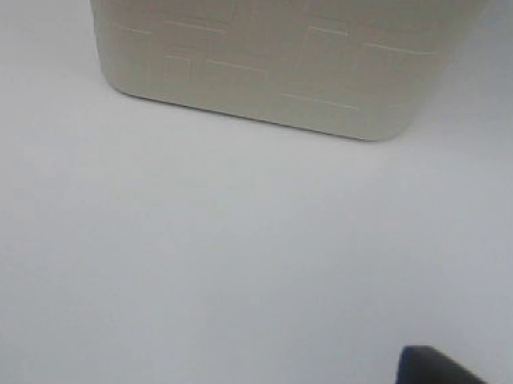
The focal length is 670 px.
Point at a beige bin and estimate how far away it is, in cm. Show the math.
Location: (304, 15)
Edges: (94, 31), (466, 31)
Size in the image = 466 - 94 = 372 px
Real size ≈ 18.0 cm
Distance = focal length * real size / size in the image = 670 * 18.0 / 372 = 32.4 cm
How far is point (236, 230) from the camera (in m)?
0.35
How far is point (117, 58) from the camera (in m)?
0.36
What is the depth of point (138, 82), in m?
0.38
